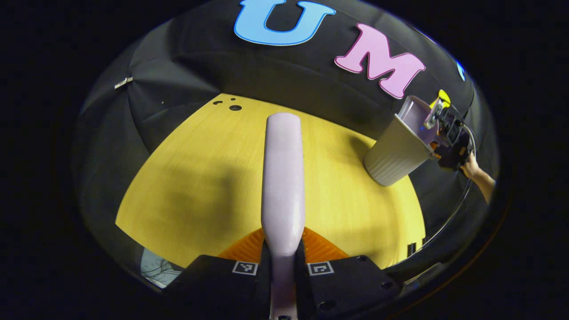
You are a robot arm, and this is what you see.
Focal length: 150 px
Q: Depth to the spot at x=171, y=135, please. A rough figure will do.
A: About 14 in
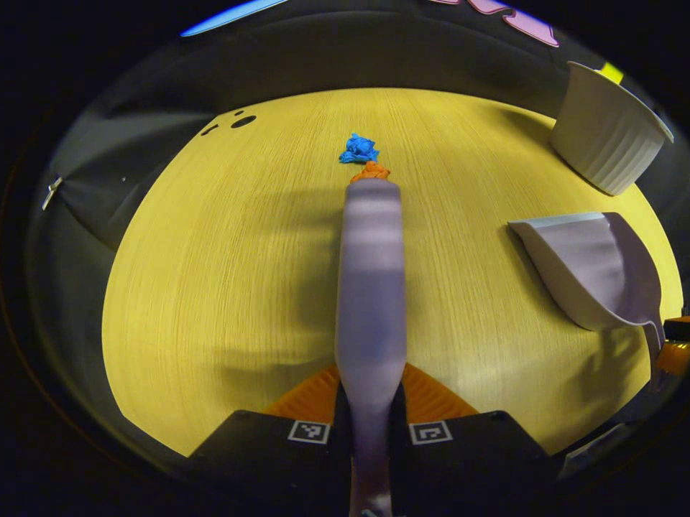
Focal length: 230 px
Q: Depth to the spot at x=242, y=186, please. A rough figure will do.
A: About 9 in
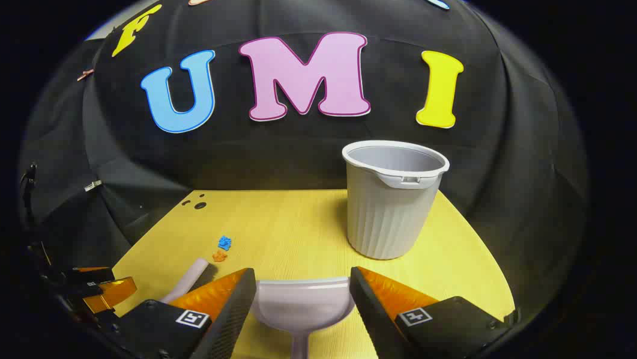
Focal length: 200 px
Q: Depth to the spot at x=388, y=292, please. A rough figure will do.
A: About 4 in
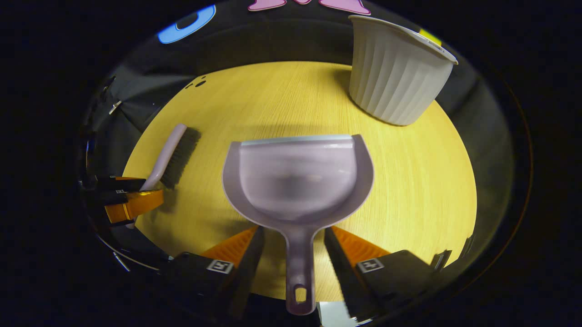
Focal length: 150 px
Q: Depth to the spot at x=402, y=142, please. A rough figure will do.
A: About 6 in
